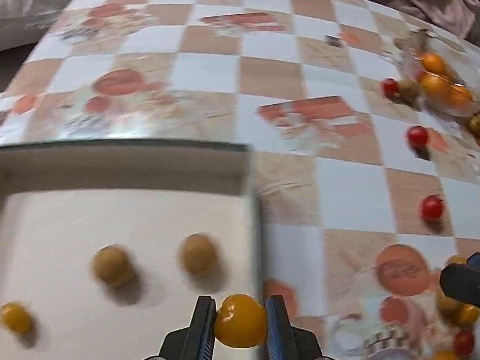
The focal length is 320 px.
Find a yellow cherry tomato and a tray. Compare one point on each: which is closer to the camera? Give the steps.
Yellow cherry tomato: pixel (242, 318), depth ≈ 10.9 cm
Tray: pixel (43, 205), depth ≈ 20.5 cm
Comparison: 10.9 < 20.5
Answer: yellow cherry tomato
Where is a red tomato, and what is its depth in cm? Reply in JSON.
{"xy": [432, 208], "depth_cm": 22.4}
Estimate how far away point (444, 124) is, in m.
0.296
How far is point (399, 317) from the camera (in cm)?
20.0
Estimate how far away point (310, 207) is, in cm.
23.0
